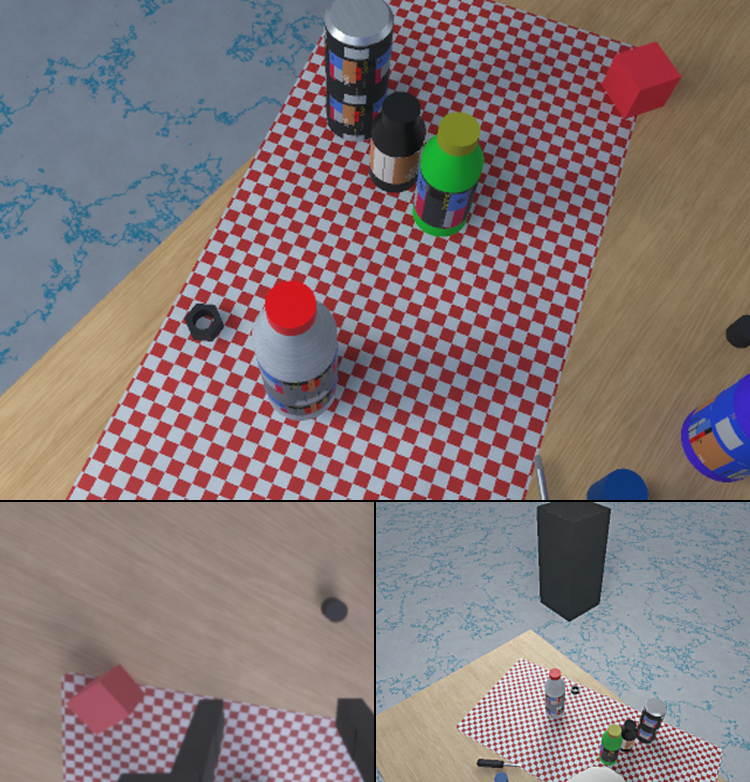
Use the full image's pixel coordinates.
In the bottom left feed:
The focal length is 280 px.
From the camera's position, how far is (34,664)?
13.64 inches

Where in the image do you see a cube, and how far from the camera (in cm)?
(107, 699), 29.0 cm

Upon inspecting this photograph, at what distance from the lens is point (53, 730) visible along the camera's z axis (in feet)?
1.221

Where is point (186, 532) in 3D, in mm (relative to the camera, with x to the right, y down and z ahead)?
(5, -100, 266)

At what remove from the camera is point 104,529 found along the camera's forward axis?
0.283m

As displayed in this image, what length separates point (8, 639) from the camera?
342 millimetres

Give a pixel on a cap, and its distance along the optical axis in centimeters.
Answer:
[335, 610], 23.6 centimeters

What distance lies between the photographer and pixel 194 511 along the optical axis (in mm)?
259

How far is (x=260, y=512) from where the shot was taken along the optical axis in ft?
0.804

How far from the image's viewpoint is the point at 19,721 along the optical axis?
37.6 cm

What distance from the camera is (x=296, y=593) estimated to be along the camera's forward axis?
0.259 meters
